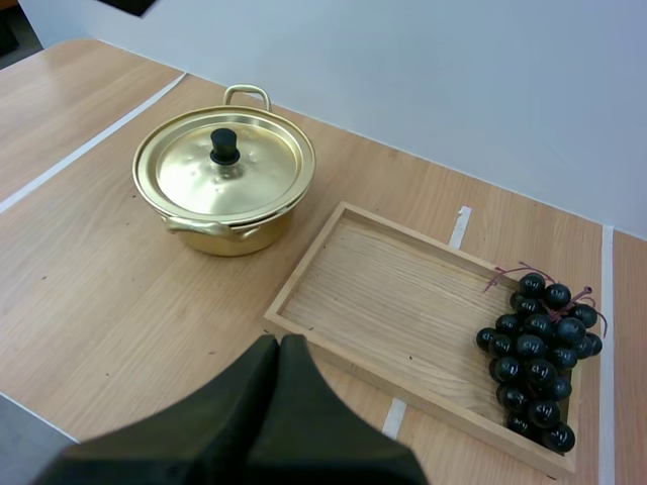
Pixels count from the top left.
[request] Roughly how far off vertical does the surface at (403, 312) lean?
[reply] 90°
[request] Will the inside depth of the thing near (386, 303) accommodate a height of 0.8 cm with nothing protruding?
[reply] yes
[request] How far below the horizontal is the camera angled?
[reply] 52°
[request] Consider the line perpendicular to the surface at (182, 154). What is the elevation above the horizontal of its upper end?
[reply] 78°
